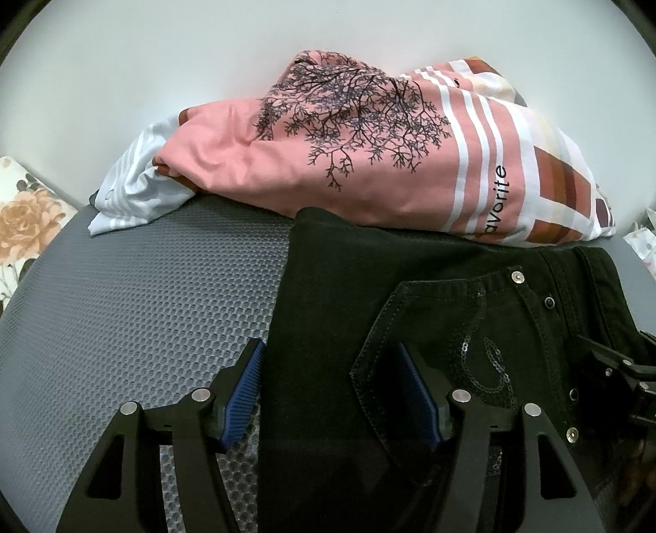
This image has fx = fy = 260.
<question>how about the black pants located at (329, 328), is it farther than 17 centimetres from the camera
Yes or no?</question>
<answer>No.</answer>
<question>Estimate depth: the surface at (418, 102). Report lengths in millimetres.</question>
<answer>179</answer>
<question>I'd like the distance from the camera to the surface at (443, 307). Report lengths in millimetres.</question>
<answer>128</answer>
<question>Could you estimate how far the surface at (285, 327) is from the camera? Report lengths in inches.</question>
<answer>4.5</answer>
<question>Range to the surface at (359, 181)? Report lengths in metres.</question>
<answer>0.179</answer>
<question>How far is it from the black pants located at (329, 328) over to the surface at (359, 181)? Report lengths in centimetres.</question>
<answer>11.1</answer>
